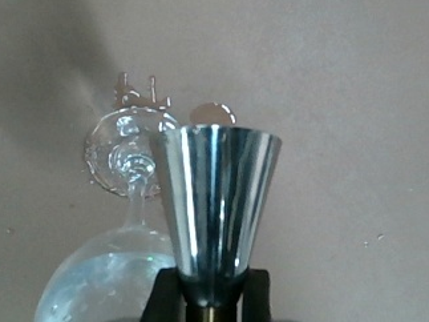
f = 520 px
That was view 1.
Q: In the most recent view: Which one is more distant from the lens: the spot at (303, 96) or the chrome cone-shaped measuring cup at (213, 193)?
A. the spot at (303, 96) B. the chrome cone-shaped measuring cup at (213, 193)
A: A.
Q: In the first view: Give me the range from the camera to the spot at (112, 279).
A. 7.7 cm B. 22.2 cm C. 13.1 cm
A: B.
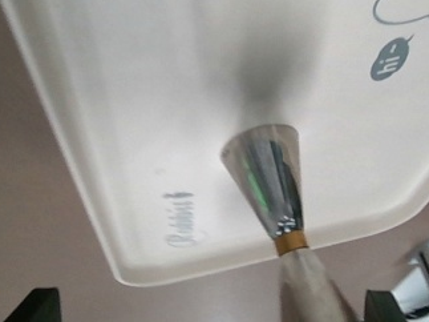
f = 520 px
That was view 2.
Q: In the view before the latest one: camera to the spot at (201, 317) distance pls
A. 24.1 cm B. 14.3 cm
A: B.
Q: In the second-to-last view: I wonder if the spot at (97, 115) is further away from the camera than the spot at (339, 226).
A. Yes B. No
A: B.
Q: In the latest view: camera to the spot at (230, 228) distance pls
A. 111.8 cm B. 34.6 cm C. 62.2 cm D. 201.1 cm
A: B.
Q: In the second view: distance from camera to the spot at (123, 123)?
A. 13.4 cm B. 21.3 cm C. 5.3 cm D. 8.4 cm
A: B.
